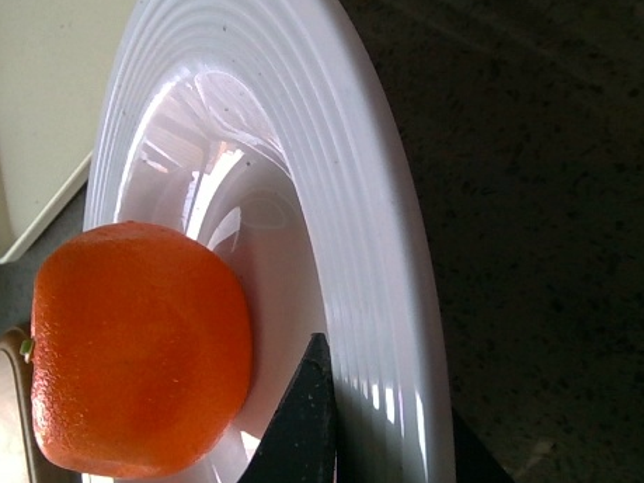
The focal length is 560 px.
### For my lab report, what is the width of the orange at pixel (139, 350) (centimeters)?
approximately 5.8 centimeters

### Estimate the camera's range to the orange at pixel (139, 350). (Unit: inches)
approximately 5.5 inches

